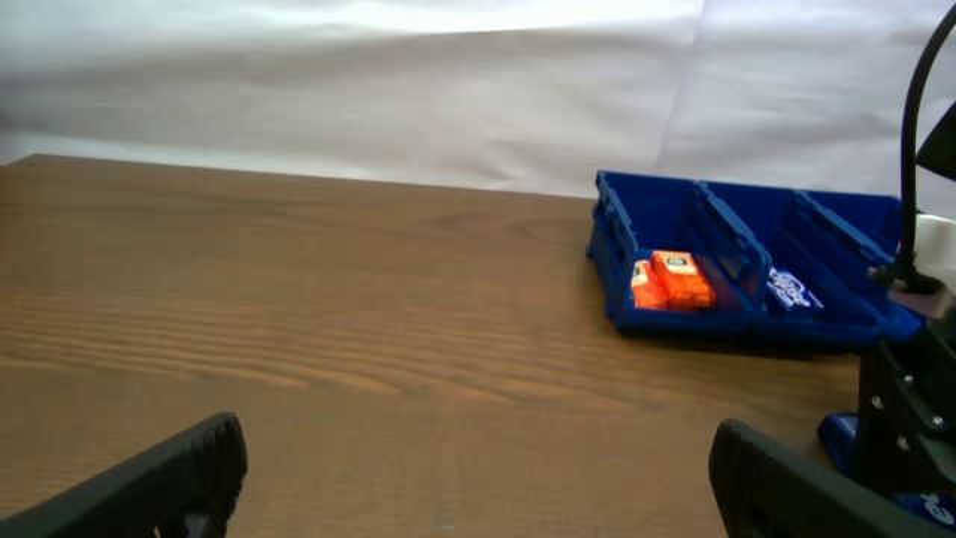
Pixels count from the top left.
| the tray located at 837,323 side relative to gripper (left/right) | right |
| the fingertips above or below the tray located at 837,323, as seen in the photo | below |
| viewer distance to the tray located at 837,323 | 397 mm |
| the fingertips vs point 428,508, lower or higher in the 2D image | higher |
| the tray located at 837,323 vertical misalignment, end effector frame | 142 mm down |
